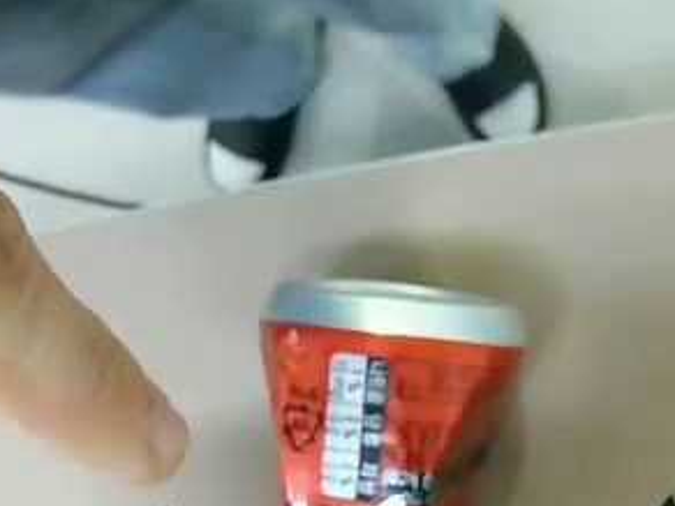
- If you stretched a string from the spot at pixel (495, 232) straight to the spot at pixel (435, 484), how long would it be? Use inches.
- Close to 2.4 inches.
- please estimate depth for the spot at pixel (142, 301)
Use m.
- Somewhere near 0.196 meters.
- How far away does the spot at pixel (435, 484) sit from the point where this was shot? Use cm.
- 13.0 centimeters or so.
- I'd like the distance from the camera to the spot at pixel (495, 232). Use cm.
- 17.3 centimeters or so.
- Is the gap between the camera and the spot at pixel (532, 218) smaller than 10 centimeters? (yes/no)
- No
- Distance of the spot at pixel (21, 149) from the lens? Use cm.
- I'd say 104.5 centimeters.
